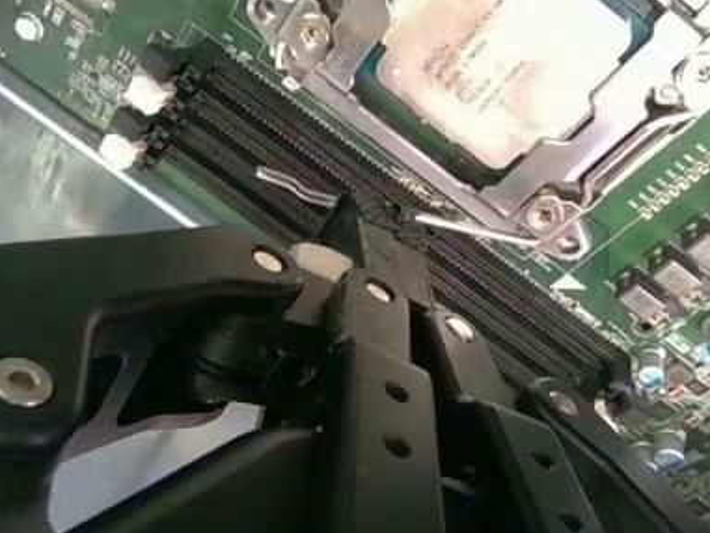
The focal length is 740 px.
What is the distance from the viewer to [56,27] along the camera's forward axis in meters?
0.19

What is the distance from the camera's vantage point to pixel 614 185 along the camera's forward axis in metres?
0.17

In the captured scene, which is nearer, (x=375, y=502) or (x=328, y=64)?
(x=375, y=502)

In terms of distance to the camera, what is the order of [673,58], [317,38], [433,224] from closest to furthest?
[673,58] → [317,38] → [433,224]

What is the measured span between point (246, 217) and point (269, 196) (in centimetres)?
1.1

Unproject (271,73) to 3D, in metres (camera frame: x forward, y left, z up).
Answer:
(0.184, 0.021, 0.048)

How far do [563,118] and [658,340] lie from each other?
72 millimetres

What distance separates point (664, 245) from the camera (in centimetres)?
18.2

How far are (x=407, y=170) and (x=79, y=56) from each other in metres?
0.09

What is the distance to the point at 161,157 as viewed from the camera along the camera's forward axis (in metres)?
0.20

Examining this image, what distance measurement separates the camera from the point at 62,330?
0.08 meters

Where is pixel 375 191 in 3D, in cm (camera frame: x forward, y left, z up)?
(19.4, -0.5, 2.0)

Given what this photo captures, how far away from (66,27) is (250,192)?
0.07m

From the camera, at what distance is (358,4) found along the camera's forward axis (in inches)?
6.35

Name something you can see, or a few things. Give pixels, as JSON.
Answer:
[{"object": "thin wire locking lever", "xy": [476, 230]}]

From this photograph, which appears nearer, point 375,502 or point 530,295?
point 375,502

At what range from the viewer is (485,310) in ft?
0.68

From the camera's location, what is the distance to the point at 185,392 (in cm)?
10.5
